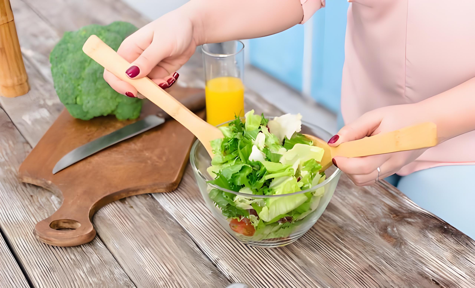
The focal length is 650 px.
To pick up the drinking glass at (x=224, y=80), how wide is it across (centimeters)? Close to 6.4 cm.
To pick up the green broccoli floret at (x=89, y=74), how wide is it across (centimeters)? Close to 14.7 cm.
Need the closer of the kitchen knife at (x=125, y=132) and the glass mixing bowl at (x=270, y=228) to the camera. That would be the glass mixing bowl.
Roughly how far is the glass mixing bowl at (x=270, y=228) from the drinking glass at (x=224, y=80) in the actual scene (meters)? My estimate is 0.372 m.
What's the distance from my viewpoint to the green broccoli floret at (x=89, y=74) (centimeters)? Depth: 107.8 cm.
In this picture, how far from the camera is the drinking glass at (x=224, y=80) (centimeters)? About 112.9 cm.
